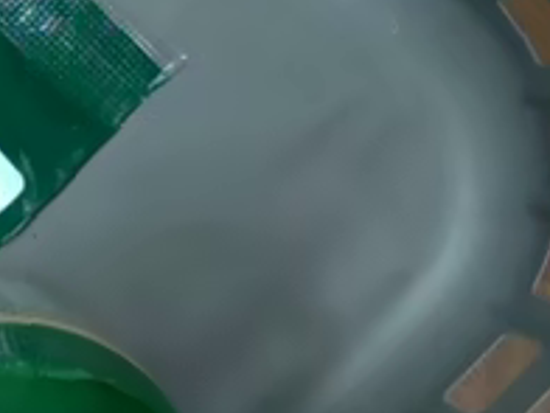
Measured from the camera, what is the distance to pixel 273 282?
0.21 meters

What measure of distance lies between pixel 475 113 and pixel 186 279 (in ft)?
0.25

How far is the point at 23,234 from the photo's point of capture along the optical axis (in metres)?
0.19

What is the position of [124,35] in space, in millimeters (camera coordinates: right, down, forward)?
(-33, -37, 199)

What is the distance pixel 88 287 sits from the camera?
20.0cm

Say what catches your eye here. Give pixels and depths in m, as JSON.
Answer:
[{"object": "green lid", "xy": [18, 400], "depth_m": 0.113}]

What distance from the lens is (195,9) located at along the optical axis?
20.5cm

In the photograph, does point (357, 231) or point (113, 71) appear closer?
point (113, 71)

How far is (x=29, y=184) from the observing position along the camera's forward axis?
19.0 centimetres

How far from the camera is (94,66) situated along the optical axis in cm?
19.6

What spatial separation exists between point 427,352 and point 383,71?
0.07 meters

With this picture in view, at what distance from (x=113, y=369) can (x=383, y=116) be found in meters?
0.11

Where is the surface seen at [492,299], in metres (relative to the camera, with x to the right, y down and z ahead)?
(0.048, 0.021, 0.220)

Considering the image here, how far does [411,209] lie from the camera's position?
8.78 inches

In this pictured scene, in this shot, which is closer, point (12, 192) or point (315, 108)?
point (12, 192)

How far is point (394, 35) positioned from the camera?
218mm
